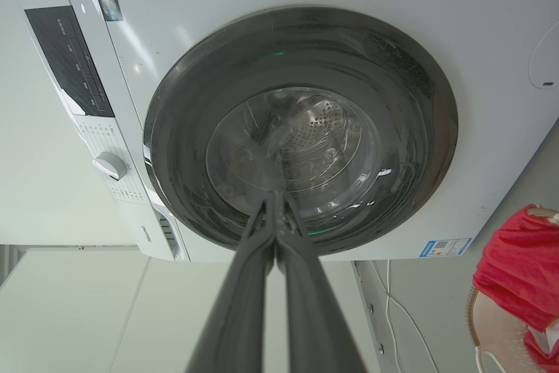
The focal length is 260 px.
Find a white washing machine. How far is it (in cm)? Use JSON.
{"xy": [384, 101], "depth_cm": 34.0}
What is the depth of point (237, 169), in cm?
47.5
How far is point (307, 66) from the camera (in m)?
0.307
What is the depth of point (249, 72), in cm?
30.8
